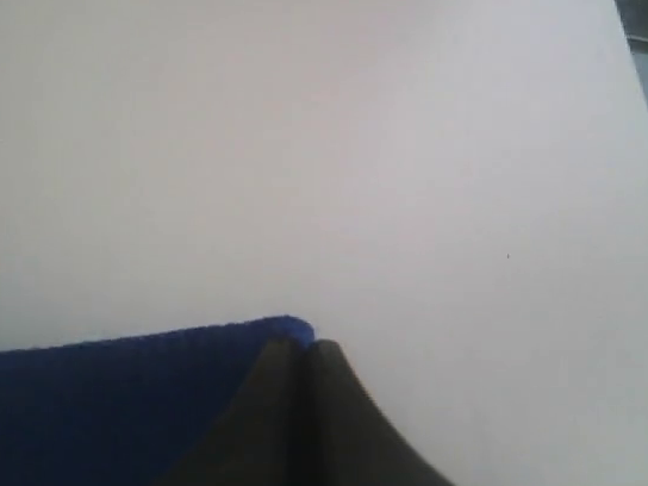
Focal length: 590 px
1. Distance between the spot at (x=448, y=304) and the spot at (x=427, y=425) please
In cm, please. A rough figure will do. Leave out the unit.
5
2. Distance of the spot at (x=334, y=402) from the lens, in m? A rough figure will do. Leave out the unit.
0.09
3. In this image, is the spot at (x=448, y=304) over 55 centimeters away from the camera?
nope
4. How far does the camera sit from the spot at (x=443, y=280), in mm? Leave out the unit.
269
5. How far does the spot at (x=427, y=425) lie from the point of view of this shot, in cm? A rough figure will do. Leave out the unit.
24
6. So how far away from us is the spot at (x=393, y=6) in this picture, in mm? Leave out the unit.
331
